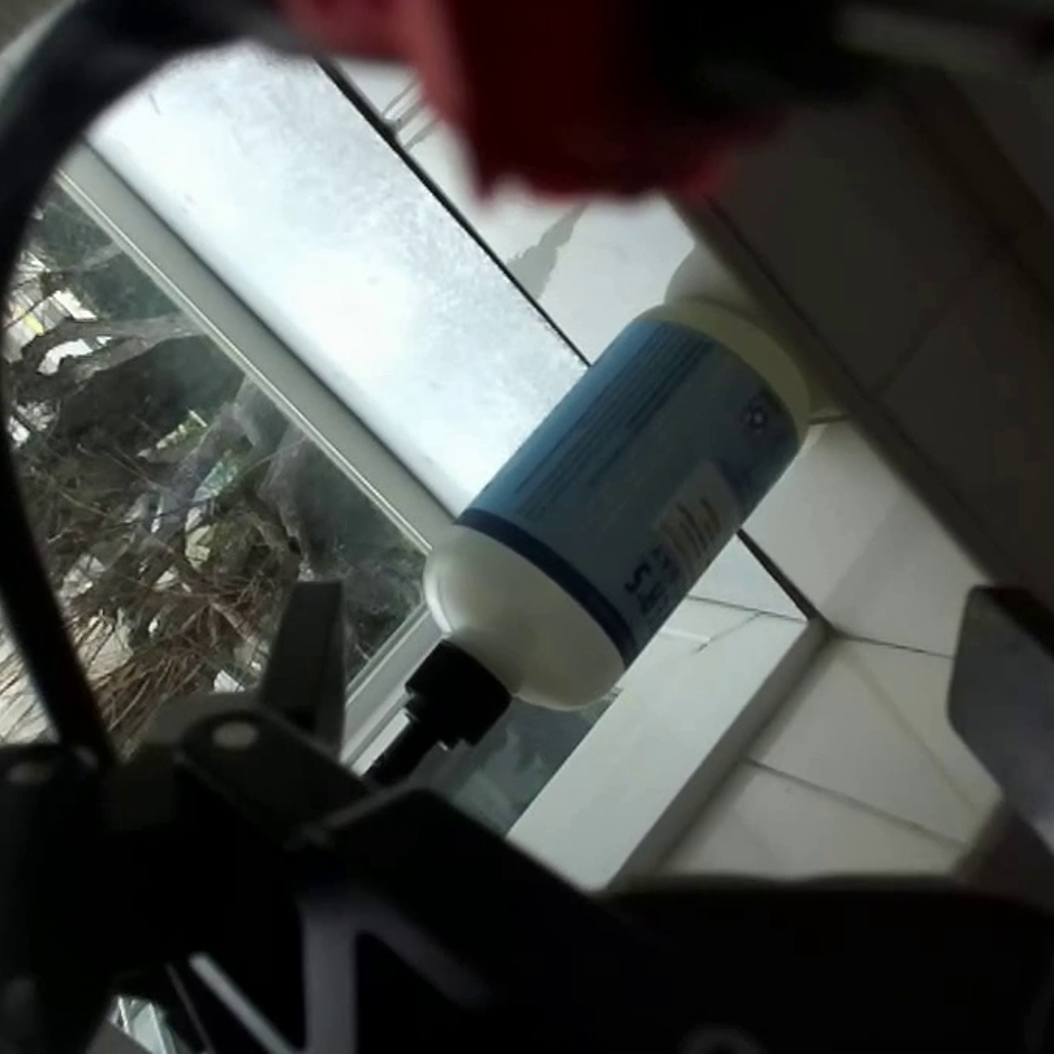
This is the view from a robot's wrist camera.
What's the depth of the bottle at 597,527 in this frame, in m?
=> 0.311 m
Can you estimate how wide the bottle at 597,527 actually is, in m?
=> 0.062 m
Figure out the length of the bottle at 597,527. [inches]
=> 5.0 in
